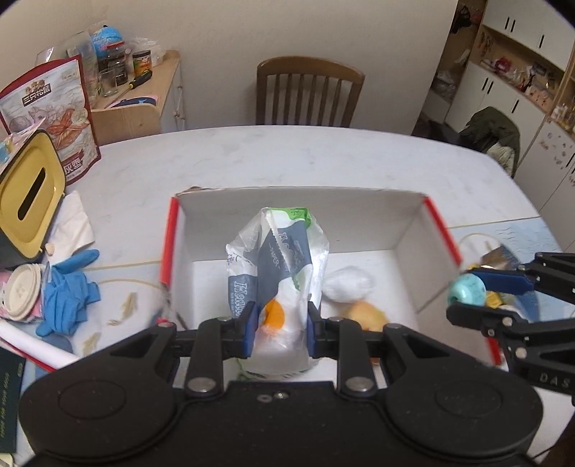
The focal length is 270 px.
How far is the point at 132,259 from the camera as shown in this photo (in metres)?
0.298

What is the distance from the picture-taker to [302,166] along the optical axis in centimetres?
44.1

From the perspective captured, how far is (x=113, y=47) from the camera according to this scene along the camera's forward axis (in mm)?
554

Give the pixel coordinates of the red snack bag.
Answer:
[47, 111]

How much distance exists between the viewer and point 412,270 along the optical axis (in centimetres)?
30.3

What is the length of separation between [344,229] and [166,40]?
0.989 m

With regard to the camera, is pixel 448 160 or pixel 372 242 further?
pixel 448 160

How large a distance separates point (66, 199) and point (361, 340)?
0.467 metres

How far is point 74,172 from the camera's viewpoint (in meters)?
0.357

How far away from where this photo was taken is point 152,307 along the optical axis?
0.876ft

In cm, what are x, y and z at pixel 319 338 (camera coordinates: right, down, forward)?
(1.5, 3.8, 10.3)

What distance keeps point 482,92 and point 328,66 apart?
192.0 cm

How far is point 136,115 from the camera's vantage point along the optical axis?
43.0cm

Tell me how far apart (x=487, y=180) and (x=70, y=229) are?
2.938ft

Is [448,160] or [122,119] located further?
[448,160]

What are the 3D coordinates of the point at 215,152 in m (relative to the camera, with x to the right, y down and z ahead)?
(-0.117, -0.163, 0.442)

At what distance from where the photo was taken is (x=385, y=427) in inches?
1.76

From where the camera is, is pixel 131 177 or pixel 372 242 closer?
pixel 372 242
